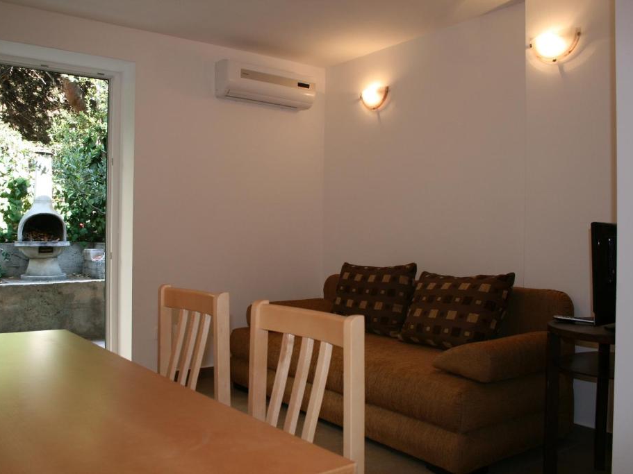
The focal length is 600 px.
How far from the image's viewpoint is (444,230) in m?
4.11

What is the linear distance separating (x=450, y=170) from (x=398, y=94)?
0.79m

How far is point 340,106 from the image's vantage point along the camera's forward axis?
5010 mm

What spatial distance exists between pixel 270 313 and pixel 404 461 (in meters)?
1.76

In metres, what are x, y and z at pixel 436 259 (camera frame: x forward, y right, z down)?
(4.16, 0.82, 0.15)

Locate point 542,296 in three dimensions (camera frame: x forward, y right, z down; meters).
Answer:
(3.27, 1.22, 0.32)

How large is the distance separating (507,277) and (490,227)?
0.56 metres

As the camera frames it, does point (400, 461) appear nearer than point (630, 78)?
No

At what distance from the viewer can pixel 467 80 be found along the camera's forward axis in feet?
13.0

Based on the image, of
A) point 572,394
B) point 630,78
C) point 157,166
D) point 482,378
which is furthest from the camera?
point 157,166

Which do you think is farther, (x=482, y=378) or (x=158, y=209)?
(x=158, y=209)

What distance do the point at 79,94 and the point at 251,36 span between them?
1.30m

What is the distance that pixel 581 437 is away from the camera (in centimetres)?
322

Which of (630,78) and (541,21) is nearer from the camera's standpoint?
(630,78)

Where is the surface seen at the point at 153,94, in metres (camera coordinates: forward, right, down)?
(4.27, -1.16, -1.03)

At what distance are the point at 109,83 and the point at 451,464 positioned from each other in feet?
11.4

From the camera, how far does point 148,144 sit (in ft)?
13.9

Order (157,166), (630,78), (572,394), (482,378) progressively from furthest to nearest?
1. (157,166)
2. (572,394)
3. (482,378)
4. (630,78)

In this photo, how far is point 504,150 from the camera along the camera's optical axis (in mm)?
3722

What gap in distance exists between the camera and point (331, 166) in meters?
5.10

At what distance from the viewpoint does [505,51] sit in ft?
12.2

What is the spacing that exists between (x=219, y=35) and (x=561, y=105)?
93.4 inches

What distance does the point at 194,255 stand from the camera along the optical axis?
4468 mm
